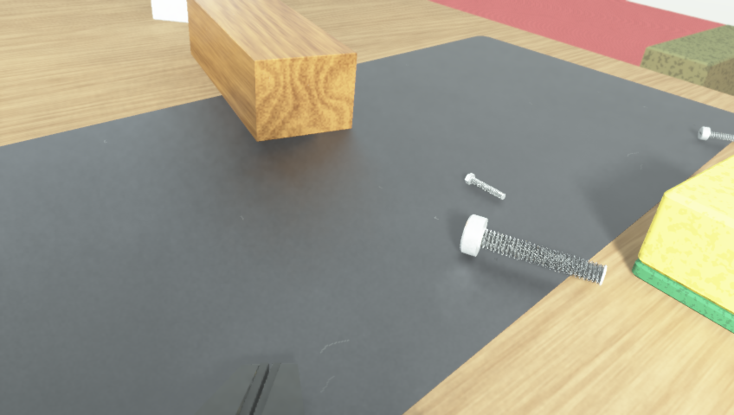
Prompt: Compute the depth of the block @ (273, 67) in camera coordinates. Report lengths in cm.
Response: About 26.6 centimetres.

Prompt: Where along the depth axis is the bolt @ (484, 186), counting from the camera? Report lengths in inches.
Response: It's 10.1 inches away.

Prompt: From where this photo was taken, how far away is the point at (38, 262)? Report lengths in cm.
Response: 19.2 centimetres from the camera.

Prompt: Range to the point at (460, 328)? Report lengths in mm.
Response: Depth: 181 millimetres.

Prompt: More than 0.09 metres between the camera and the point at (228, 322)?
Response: yes

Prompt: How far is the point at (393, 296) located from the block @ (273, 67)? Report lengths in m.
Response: approx 0.133 metres

